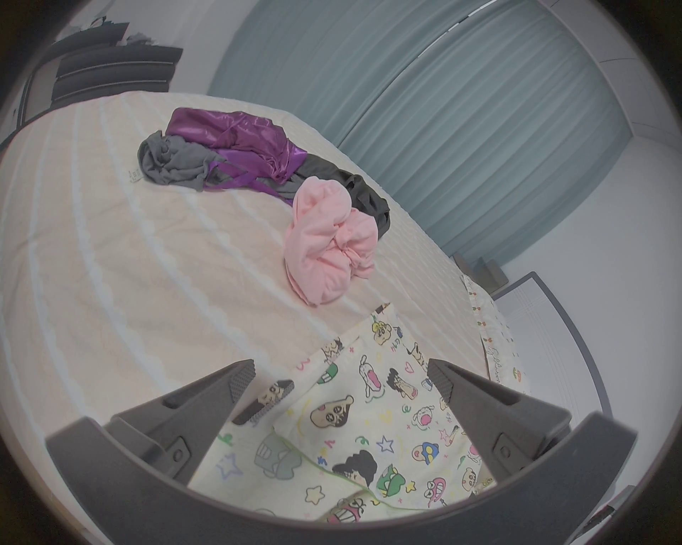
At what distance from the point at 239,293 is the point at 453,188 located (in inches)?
58.02

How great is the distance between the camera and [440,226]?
4.330 feet

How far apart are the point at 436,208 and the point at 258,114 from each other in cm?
128.5

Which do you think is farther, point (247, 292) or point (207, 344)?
point (247, 292)

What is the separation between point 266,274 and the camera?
0.749ft

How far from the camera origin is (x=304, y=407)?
0.158 m

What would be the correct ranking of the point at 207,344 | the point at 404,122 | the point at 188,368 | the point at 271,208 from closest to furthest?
the point at 188,368
the point at 207,344
the point at 271,208
the point at 404,122

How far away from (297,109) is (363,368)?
1702mm

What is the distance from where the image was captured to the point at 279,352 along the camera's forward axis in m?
0.180

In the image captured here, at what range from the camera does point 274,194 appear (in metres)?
0.335

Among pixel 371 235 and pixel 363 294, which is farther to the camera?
pixel 363 294

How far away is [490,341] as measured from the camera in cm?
59.8

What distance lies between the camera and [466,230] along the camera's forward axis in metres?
1.271

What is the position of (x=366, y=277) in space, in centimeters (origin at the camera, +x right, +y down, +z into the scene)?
(5.0, 1.0, 35.4)

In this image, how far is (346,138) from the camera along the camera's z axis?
3.847 feet

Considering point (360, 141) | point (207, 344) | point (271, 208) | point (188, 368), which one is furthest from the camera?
point (360, 141)

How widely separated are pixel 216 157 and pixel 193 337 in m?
0.262

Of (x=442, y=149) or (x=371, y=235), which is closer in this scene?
(x=371, y=235)

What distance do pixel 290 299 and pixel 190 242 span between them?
5.68 inches

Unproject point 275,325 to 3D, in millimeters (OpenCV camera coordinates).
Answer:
(-73, 59, 195)

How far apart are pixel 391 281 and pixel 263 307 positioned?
0.300 m

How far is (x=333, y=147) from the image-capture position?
0.959 metres

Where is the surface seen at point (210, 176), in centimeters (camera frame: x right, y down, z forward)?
(-20.0, -14.7, 22.7)
